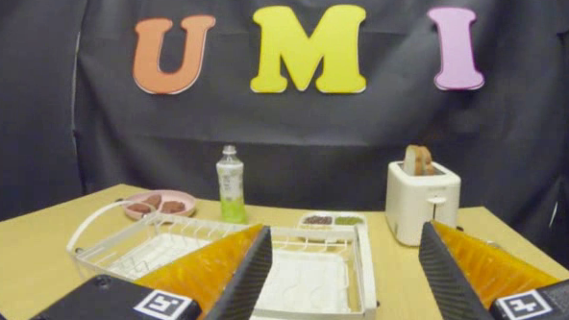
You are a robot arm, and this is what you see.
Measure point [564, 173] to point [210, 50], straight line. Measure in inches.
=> 49.5 in.
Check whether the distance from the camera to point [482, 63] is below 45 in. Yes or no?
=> Yes.
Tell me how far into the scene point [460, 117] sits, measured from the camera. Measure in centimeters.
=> 81.1 cm.
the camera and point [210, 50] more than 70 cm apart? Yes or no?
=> Yes.
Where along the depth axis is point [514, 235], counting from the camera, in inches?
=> 21.0 in.
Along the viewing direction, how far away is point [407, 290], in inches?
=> 16.6 in.
